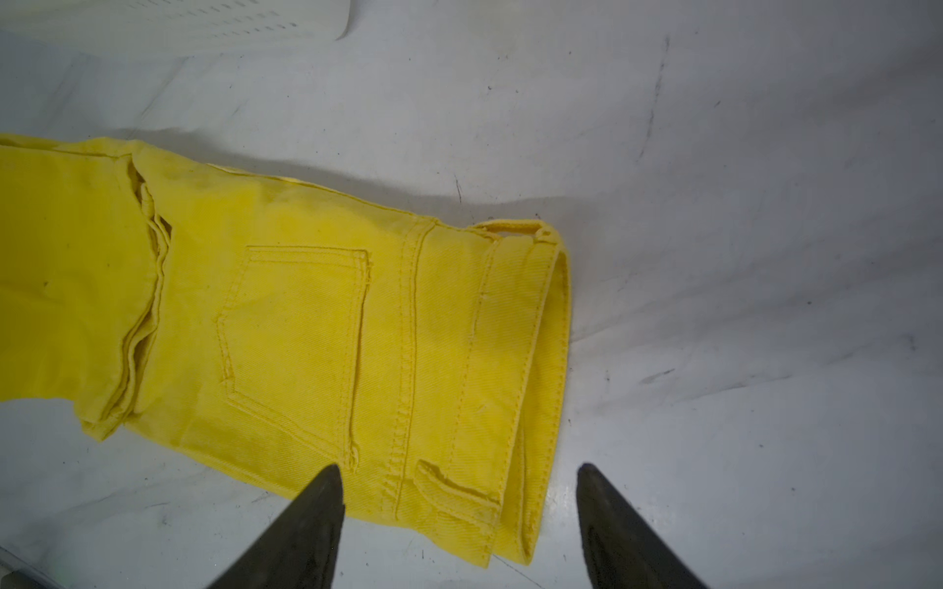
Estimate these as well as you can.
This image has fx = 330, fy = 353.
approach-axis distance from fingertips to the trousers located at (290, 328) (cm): 12
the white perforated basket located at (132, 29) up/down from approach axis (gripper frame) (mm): 141 up
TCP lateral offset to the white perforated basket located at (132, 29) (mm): 236 to the left
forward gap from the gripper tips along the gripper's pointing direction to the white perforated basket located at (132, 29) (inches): 9
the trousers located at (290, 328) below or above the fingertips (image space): above
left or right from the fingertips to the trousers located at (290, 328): left
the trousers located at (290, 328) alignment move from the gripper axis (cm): 11 to the left / 3 down
